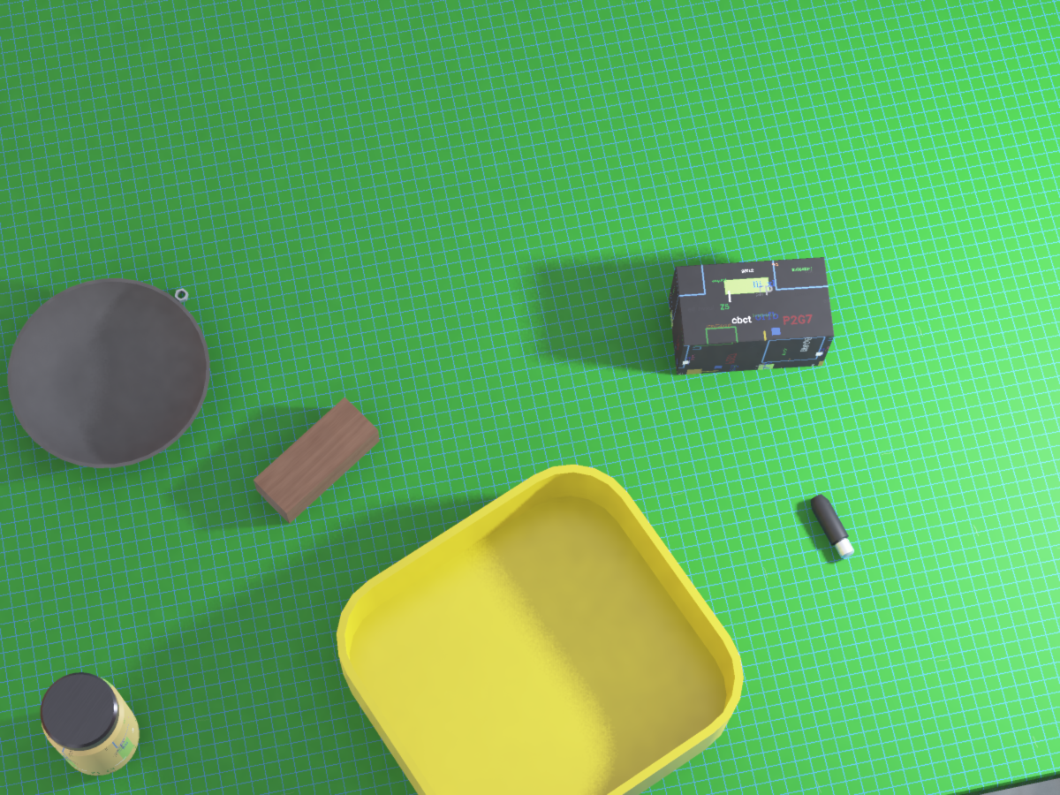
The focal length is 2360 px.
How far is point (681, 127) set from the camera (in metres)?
1.98

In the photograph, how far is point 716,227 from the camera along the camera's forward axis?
6.384 ft

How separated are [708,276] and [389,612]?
36.2 centimetres

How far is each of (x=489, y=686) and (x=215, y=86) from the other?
56.1cm

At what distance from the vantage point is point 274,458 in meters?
1.87

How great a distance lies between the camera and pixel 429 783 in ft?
5.87

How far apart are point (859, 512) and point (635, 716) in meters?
0.24

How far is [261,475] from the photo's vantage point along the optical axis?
1.84 metres

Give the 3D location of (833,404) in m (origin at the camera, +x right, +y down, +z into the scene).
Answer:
(0.244, 0.005, 1.898)

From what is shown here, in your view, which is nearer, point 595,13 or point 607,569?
point 607,569

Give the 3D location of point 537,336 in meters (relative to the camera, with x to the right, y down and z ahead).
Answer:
(0.006, -0.049, 1.911)

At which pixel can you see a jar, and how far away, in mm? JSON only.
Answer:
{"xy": [89, 723], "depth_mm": 1694}

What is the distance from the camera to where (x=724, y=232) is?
194.4 centimetres

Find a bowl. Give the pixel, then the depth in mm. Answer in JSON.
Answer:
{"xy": [109, 373], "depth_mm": 1889}

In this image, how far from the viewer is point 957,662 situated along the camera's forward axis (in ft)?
6.01

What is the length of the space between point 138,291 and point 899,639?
2.171 feet

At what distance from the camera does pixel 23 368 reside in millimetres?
1867

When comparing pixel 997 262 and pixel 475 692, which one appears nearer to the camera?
pixel 475 692
